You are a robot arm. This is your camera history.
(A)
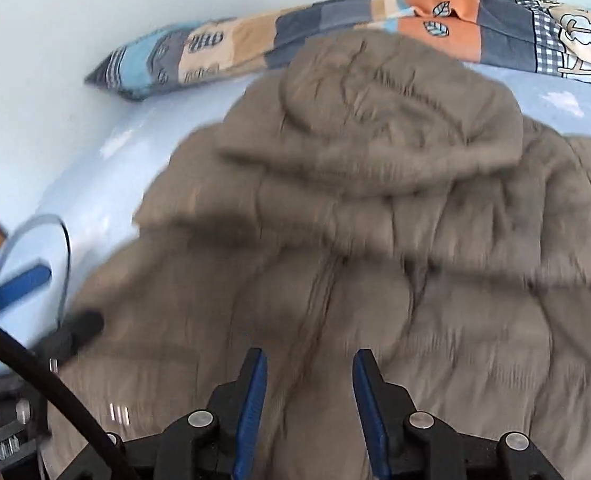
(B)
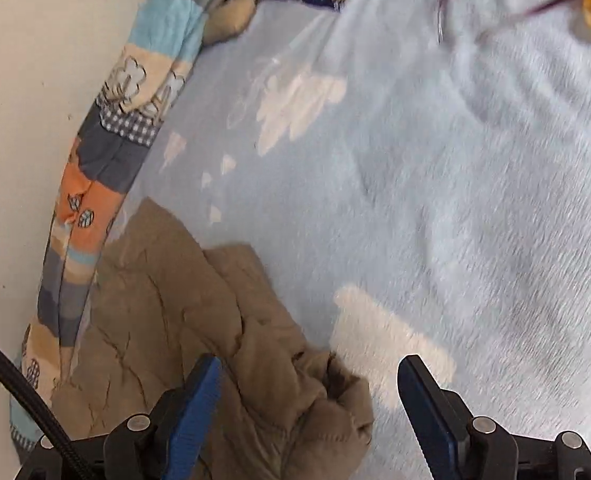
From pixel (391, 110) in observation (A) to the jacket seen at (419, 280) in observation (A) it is 0.145 m.
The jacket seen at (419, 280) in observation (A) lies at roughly 0.203 m from the camera.
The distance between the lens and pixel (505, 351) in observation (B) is 0.160 m.
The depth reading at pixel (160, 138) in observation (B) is 0.642 m.
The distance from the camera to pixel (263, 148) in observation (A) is 0.263 m.
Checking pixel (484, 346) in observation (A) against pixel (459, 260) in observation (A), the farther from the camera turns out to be pixel (459, 260) in observation (A).
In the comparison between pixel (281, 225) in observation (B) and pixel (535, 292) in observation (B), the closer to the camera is pixel (535, 292) in observation (B).
